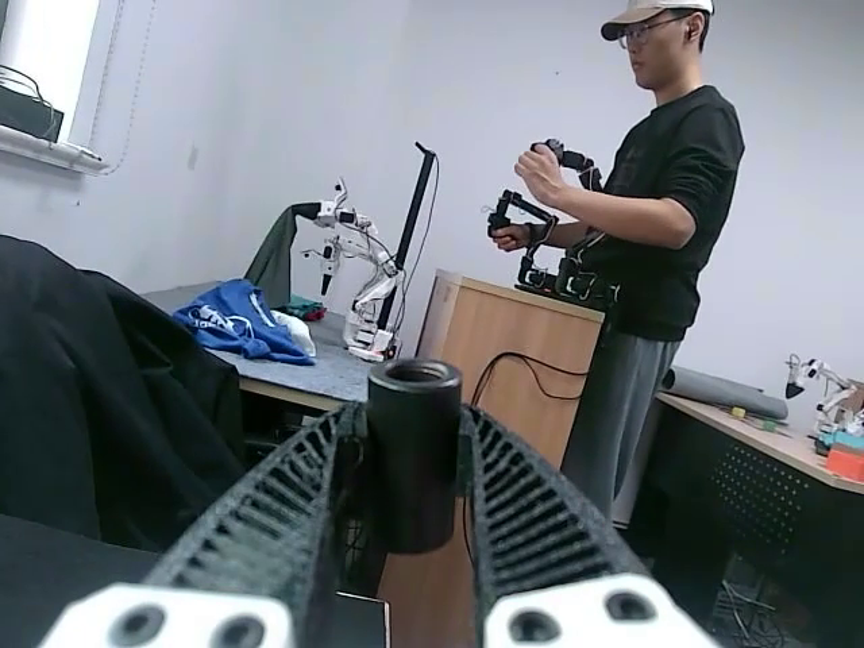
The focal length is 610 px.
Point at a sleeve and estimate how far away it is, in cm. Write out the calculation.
Location: (706, 149)
Opposite edges: (671, 144), (732, 181)
Apparent size = √((732 − 671)² + (181 − 144)²) = 71 px
Real size ≈ 14.7 cm
Distance from the camera = focal length × real size ÷ apparent size = 610 × 14.7 ÷ 71 = 126.3 cm
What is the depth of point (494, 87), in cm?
224.9
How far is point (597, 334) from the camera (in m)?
1.483
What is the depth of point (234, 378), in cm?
100.6
